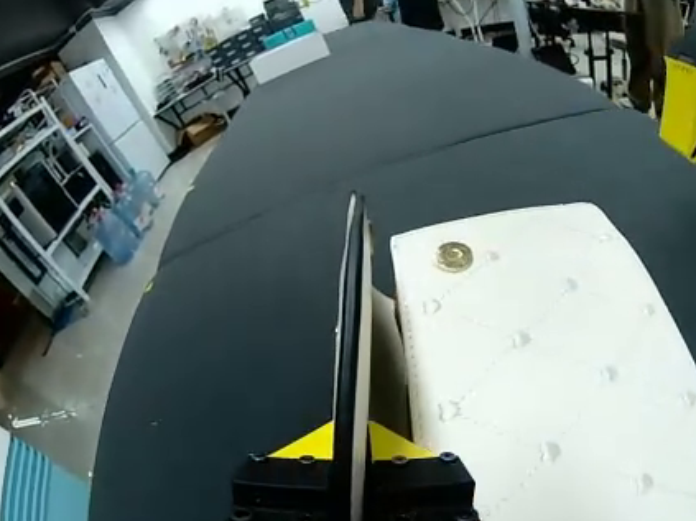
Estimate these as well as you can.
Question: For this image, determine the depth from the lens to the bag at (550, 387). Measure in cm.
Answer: Around 15.4 centimeters

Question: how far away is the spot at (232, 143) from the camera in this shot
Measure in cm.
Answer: Around 73.7 centimeters

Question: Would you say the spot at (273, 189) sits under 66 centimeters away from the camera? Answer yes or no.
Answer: Yes

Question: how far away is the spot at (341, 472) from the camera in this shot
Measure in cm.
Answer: Around 7.6 centimeters

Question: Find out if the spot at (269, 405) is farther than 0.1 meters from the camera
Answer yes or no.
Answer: Yes

